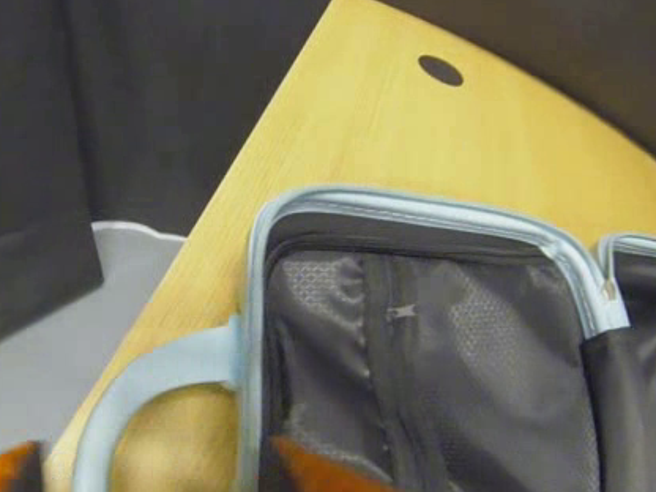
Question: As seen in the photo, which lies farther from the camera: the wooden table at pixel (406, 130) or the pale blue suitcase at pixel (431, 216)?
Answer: It's the wooden table.

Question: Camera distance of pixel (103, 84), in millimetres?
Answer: Looks like 681 millimetres.

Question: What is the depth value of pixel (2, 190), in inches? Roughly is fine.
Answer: 23 inches.

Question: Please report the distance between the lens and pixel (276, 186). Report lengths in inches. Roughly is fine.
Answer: The depth is 13 inches.

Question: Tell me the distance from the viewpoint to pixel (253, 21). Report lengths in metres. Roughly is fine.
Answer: Looks like 0.63 metres.

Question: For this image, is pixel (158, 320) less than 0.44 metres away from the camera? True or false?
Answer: true

